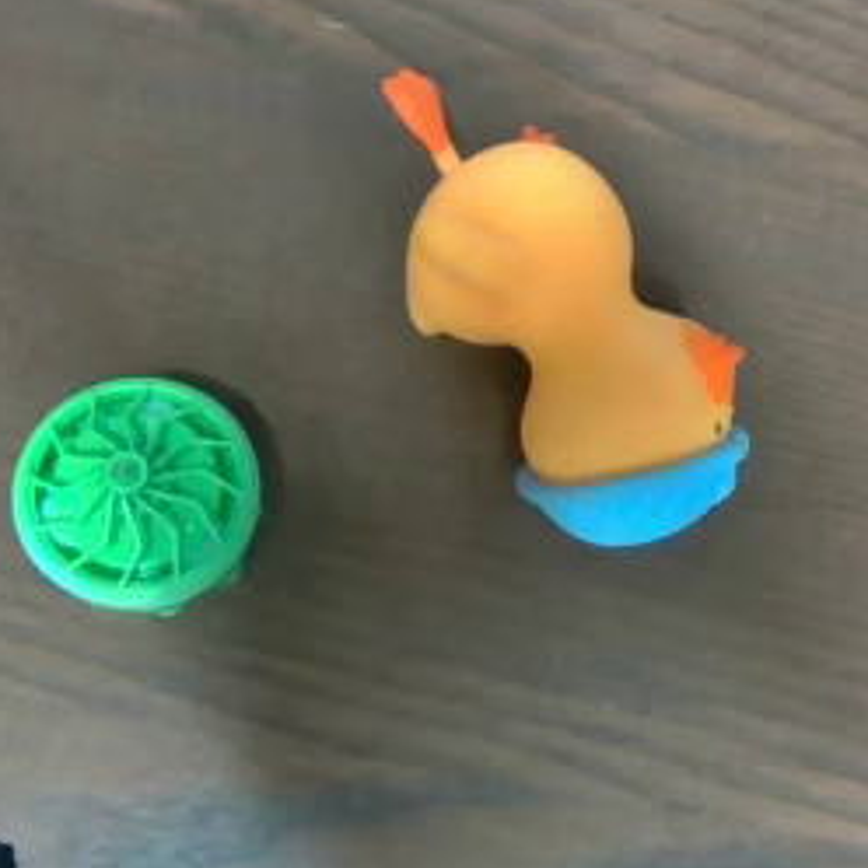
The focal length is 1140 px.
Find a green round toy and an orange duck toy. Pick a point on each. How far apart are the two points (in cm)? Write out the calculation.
Green round toy: pixel (138, 463), depth ≈ 24.4 cm
Orange duck toy: pixel (519, 250), depth ≈ 25.0 cm
Difference across the image ≈ 9.4 cm
Depth difference = 25.0 - 24.4 = 0.6 cm
Distance = √(difference across the image² + depth difference²) = √(9.4² + 0.6²) = 9.4 cm
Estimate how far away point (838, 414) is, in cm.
30.6
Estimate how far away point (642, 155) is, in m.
0.32
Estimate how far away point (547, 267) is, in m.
0.25
